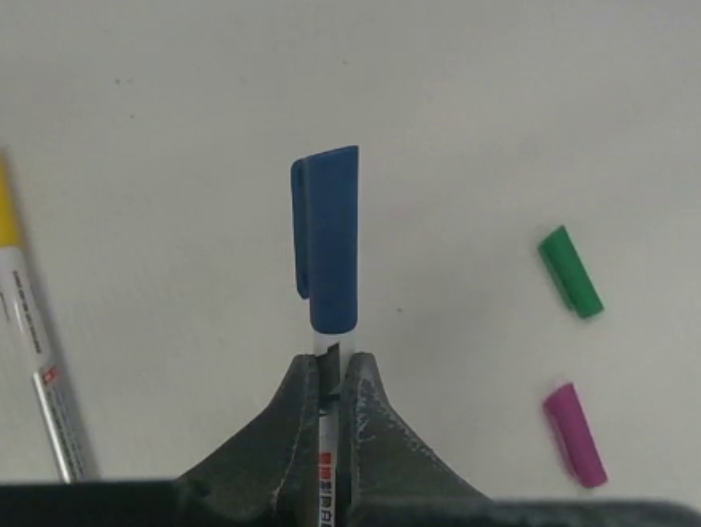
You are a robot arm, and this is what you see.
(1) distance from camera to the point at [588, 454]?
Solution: ~24.9 cm
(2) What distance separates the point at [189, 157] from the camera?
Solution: ~25.4 cm
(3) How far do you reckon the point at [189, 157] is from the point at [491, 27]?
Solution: ~16.2 cm
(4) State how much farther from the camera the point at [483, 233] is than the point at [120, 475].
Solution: ~5.5 cm
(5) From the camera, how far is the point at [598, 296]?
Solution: ~26.9 cm
